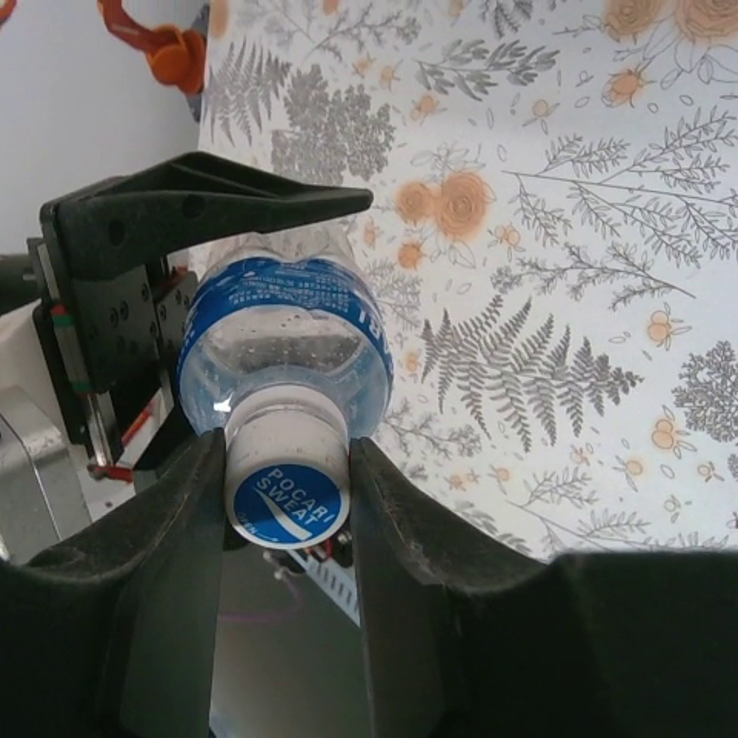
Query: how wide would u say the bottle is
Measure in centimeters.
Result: 6.5 cm wide.
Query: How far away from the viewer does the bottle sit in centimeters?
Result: Roughly 16.8 cm from the viewpoint.
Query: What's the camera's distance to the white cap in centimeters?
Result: 13.9 cm from the camera.
